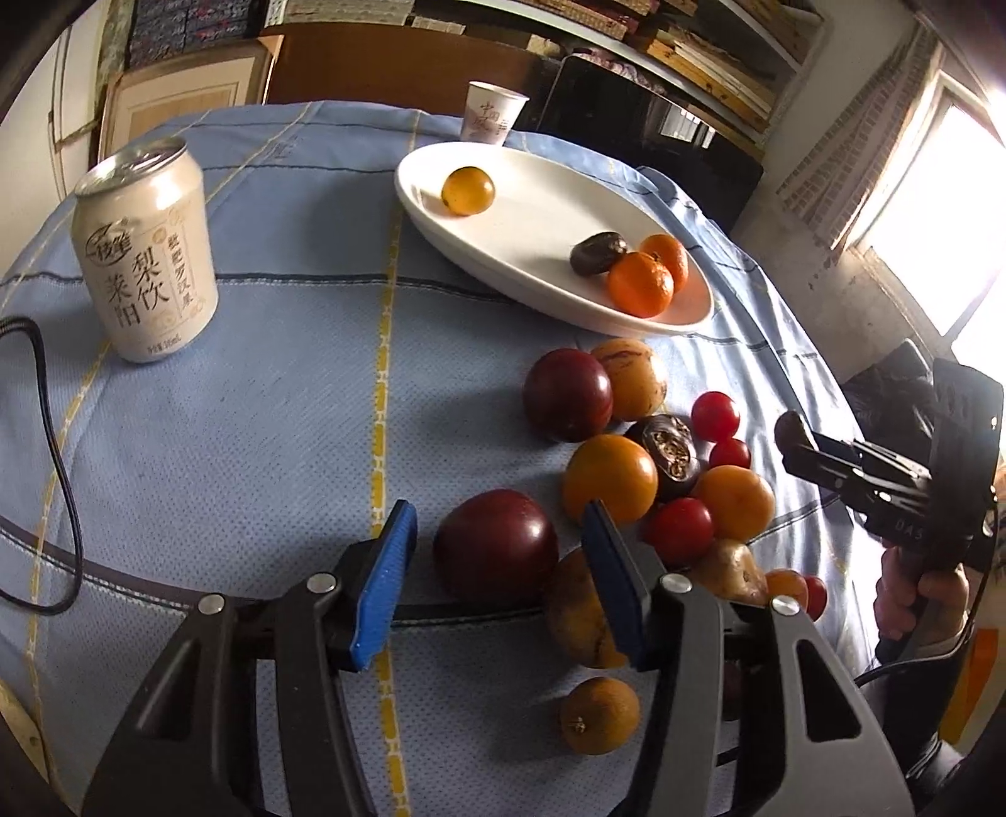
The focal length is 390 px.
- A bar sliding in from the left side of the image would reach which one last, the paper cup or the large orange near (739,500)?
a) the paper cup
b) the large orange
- b) the large orange
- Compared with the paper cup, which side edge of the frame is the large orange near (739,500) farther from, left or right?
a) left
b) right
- a) left
